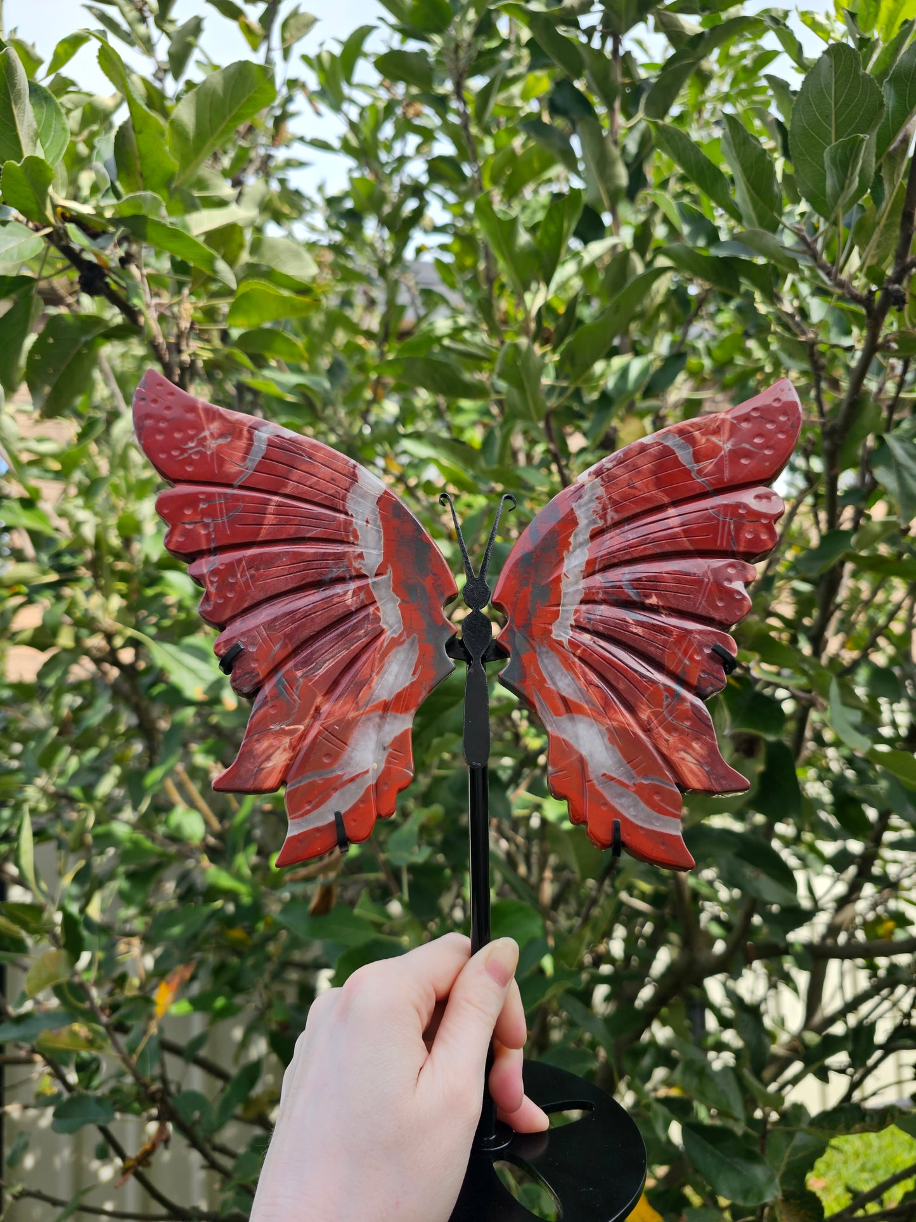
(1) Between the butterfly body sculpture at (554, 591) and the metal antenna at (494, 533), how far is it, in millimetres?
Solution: 32 millimeters
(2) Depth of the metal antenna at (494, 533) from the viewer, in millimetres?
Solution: 459 millimeters
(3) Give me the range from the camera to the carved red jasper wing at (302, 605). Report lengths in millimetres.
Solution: 467 millimeters
